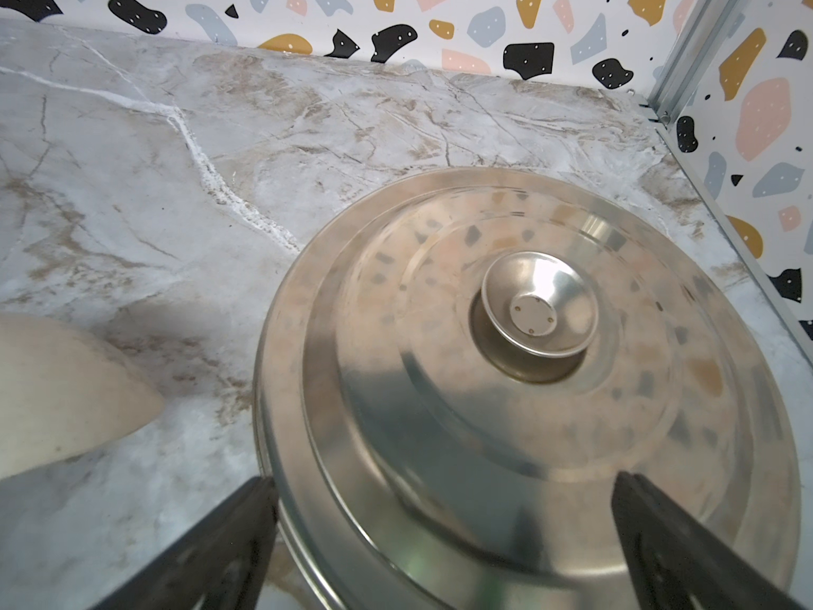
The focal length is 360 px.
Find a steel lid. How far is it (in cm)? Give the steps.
Location: (501, 348)
Opposite edges: (256, 388), (776, 388)
Span in the image = 776 − 256 = 520 px
Real span ≈ 25.1 cm
Distance = focal length × real span ÷ span in the image = 360 × 25.1 ÷ 520 = 17.4 cm
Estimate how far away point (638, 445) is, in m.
0.150
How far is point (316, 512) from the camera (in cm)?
13.1
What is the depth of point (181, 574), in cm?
6.3
